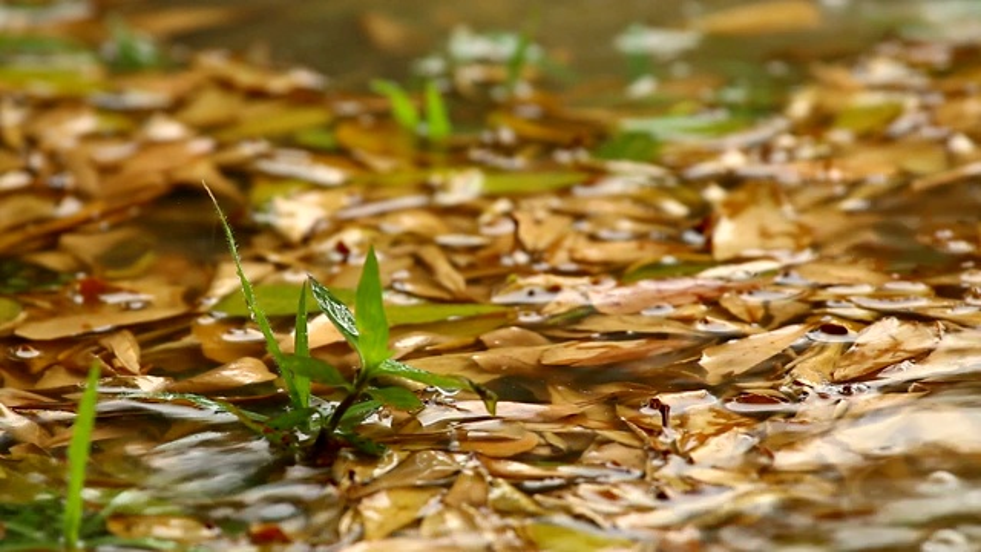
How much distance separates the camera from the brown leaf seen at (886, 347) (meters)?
0.635
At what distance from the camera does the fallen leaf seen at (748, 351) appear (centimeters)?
63.9
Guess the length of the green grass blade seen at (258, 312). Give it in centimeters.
8.0
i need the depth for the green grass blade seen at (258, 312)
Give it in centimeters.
59.5
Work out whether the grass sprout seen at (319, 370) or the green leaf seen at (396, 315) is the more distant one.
green leaf
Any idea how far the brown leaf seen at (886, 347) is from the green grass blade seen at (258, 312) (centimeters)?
21.9
